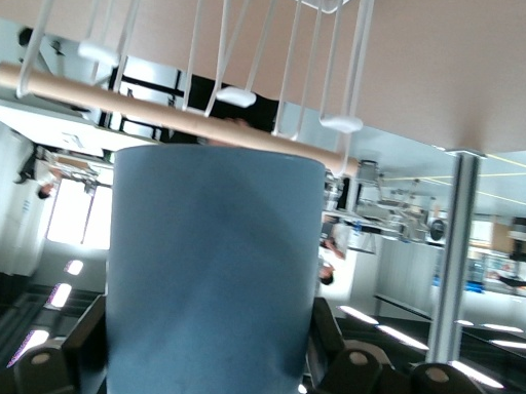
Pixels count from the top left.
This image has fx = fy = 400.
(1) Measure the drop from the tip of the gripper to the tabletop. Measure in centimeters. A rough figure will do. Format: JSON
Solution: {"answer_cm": 26}
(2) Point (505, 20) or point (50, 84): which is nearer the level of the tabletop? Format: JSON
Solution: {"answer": "point (505, 20)"}
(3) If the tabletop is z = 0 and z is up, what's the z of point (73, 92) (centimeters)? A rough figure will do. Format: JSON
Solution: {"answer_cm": 16}
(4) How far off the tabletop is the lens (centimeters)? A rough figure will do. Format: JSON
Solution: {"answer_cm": 22}
